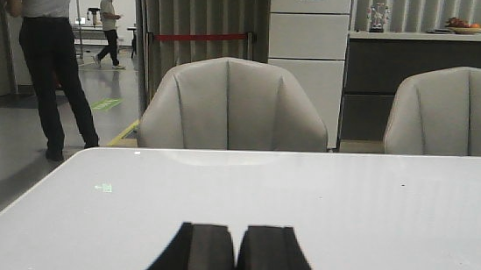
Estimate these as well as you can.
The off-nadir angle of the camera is 76°.
